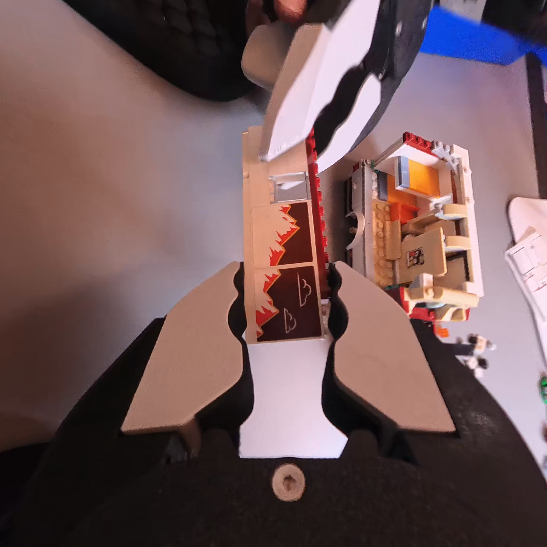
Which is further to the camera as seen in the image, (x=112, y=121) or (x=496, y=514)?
(x=112, y=121)

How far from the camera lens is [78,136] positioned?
0.18 m

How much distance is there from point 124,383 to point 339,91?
17.4 cm

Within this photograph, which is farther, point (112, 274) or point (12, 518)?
point (112, 274)

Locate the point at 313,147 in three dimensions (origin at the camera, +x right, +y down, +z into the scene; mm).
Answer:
(21, -63, 143)

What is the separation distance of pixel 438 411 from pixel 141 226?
0.18 meters

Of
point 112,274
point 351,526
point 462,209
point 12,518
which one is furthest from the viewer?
point 462,209

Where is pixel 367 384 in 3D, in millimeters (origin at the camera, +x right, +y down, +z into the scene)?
(24, 28, 69)

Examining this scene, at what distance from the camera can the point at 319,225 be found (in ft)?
0.42

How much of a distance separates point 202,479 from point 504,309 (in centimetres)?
36.4

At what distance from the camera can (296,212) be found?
13.1 cm

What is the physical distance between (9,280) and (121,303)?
0.166 feet

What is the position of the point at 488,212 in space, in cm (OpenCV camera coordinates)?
(25.4, -7.2, 32.1)

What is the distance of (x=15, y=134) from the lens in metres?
0.17

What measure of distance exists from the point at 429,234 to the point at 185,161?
175 millimetres

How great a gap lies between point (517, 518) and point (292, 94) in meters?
0.15

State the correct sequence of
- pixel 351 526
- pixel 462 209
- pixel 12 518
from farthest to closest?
pixel 462 209 → pixel 12 518 → pixel 351 526

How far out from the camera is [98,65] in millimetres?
190

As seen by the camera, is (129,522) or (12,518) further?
(12,518)

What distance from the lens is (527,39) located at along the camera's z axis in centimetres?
14.4

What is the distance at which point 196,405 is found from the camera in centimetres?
6.6

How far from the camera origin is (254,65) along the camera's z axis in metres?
0.15

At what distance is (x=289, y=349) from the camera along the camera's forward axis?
0.642 ft
